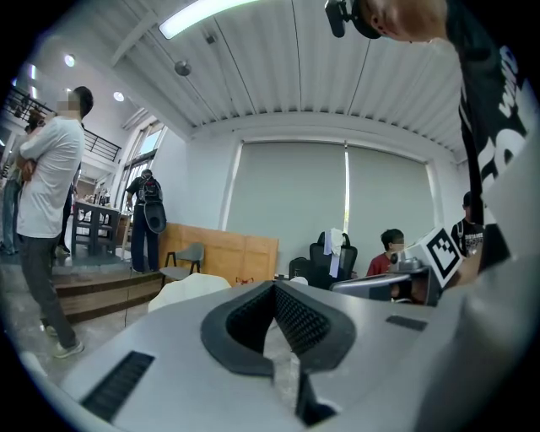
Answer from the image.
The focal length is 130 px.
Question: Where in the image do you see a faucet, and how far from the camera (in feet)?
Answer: I don't see a faucet.

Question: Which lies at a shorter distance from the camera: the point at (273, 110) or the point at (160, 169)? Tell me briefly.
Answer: The point at (273, 110).

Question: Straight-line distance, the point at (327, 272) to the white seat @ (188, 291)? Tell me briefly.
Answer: About 4.6 feet.

